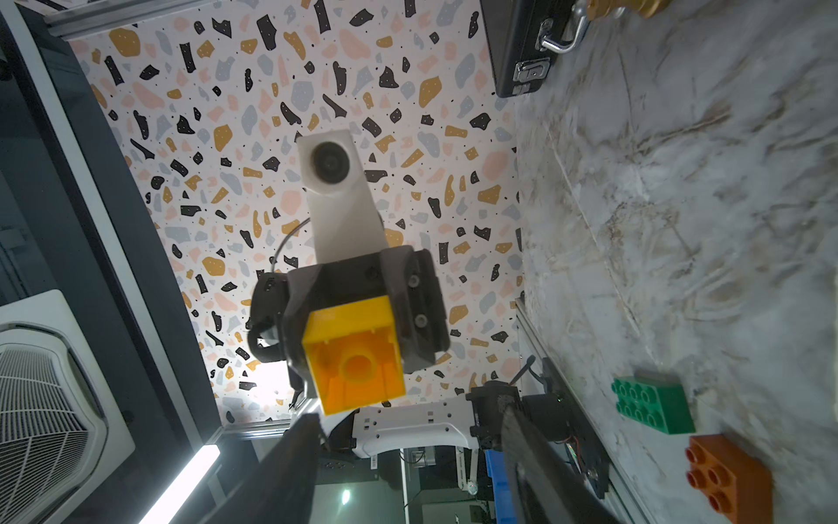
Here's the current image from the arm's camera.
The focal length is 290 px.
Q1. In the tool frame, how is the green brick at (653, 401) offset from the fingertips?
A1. 18.7 cm to the right, 10.6 cm down, 9.8 cm forward

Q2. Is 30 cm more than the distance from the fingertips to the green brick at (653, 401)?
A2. yes

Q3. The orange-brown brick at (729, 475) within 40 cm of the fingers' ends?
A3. yes

